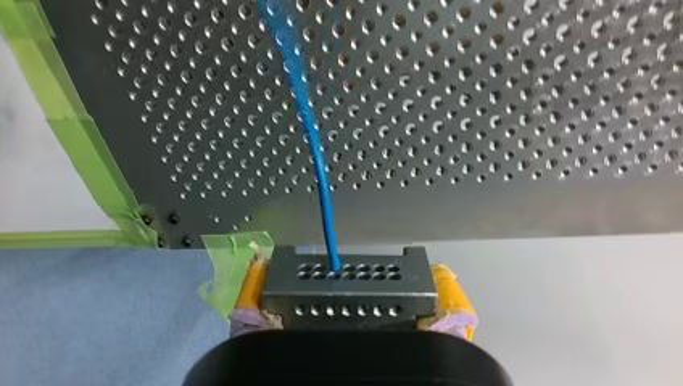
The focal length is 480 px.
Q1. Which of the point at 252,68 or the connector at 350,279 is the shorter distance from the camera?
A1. It looks like the connector at 350,279 is nearer.

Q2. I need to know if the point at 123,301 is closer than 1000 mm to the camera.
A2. Yes.

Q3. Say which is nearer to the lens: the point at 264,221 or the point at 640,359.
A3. Pretty sure it's the point at 264,221.

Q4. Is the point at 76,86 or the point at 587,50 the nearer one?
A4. The point at 587,50 is nearer.

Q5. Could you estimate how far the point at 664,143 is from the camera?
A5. 340 mm from the camera.

